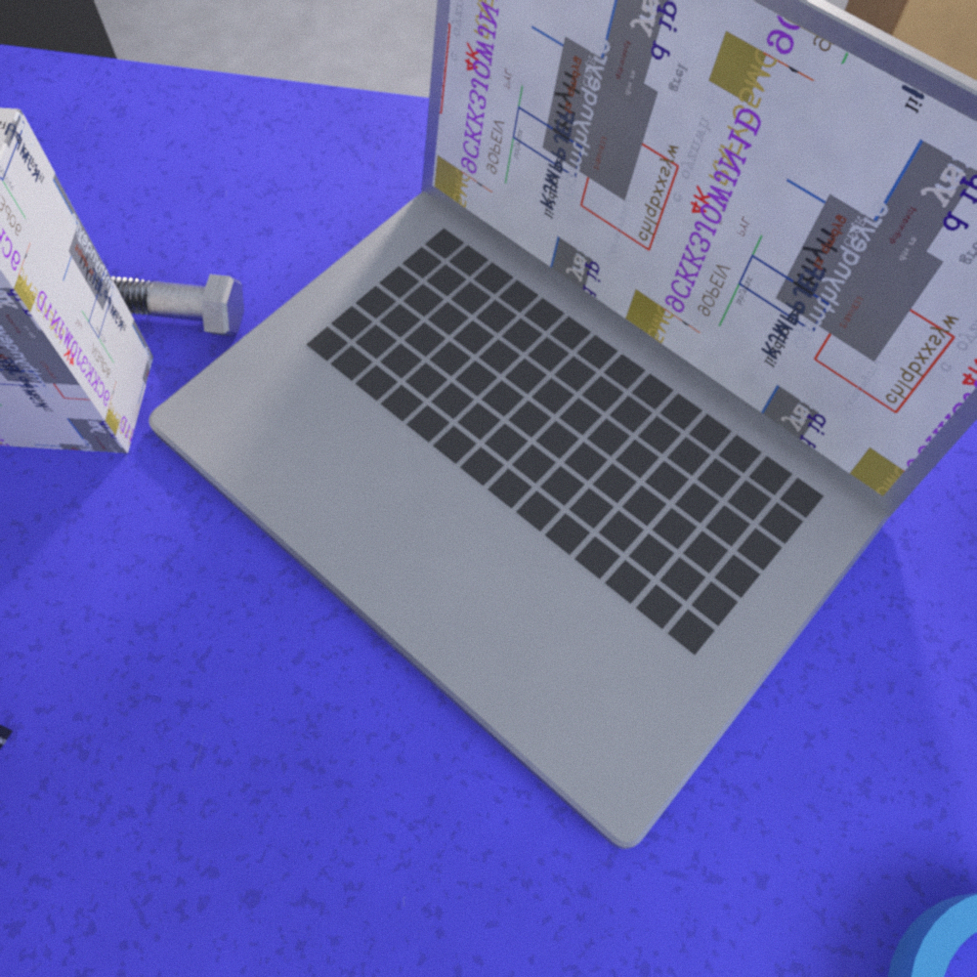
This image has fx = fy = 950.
range to the bolt near 188,301: 20.4 inches.
the laptop near 619,369 depth (from camera): 20.3 inches.
depth of point 867,313: 16.5 inches.
depth at point 561,713: 17.0 inches.
depth at point 610,691: 17.2 inches.
point 747,212 depth estimate: 16.9 inches.
farther of point 509,501 and point 211,143: Point 211,143.
depth to point 114,412: 19.0 inches.
